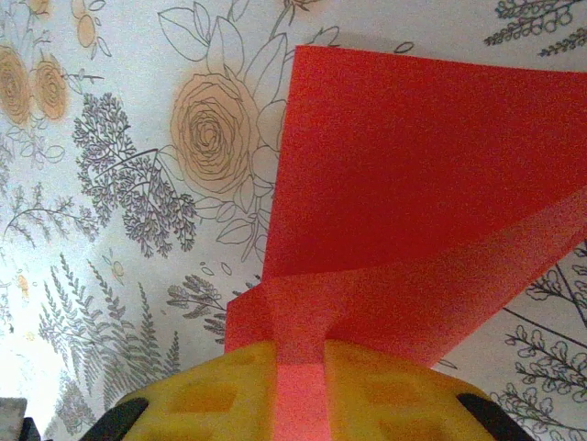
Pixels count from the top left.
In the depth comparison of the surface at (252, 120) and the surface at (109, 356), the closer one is the surface at (252, 120).
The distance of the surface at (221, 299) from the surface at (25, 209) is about 161 mm.
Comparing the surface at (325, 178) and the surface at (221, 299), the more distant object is the surface at (221, 299).
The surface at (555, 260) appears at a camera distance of 74 mm.
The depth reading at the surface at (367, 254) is 92 mm.
